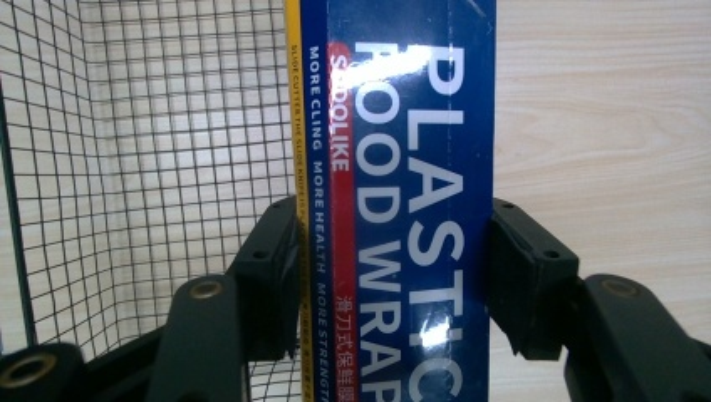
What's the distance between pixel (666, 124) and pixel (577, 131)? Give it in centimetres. Close to 7.2 centimetres.
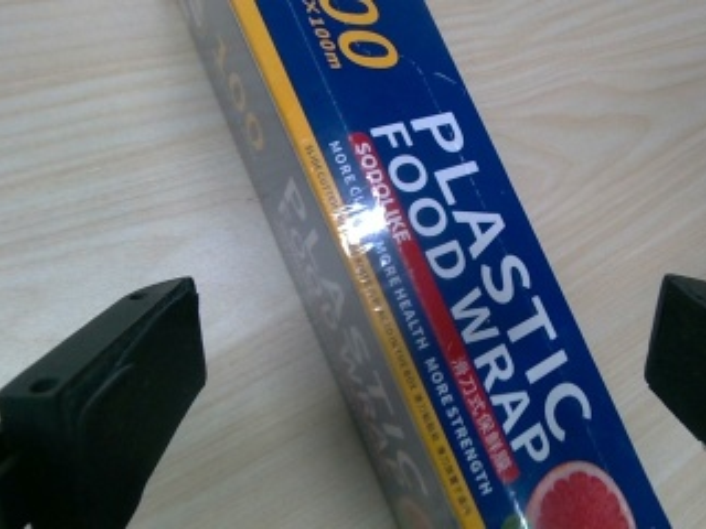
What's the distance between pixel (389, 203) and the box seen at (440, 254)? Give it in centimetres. Close to 1.7 centimetres.
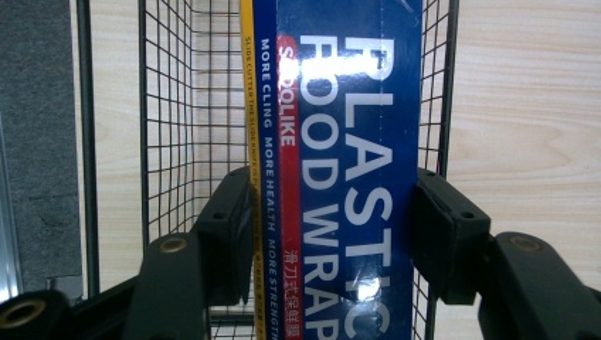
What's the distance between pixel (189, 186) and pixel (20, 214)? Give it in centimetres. Close to 89.6 centimetres.
